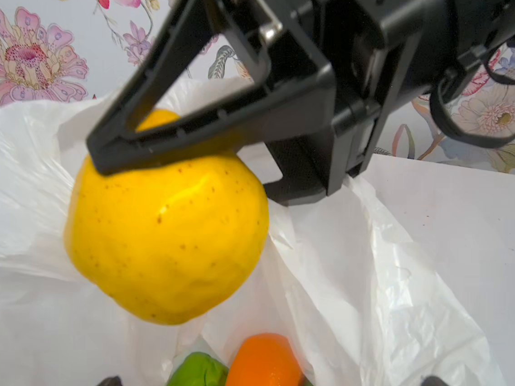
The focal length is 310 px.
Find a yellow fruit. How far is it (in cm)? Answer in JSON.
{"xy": [165, 231], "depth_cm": 9.5}
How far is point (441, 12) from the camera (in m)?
0.107
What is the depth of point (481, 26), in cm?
11.4
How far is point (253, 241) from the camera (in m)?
0.111
